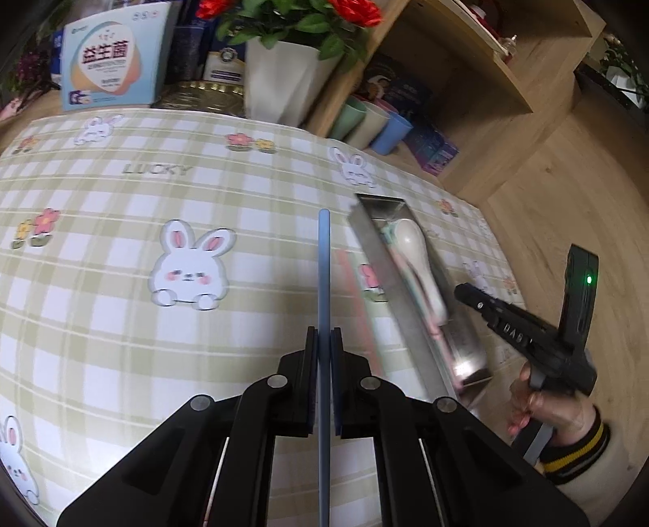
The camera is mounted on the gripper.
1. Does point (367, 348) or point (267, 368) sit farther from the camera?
point (367, 348)
